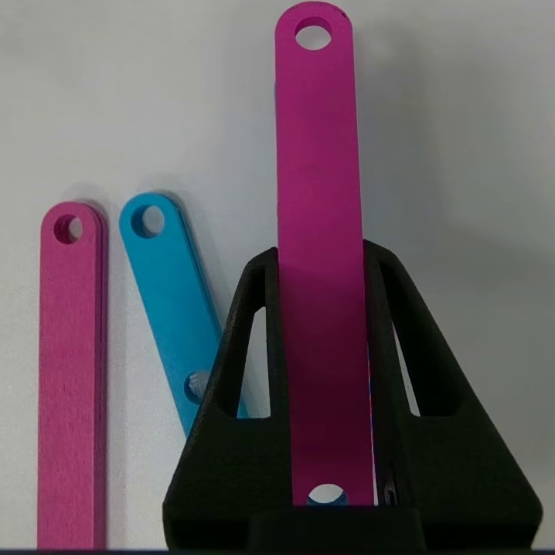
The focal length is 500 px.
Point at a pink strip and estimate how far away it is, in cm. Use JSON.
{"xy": [315, 155], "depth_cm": 12.2}
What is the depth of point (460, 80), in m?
0.147
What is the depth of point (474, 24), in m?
0.147
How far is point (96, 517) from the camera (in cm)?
14.7
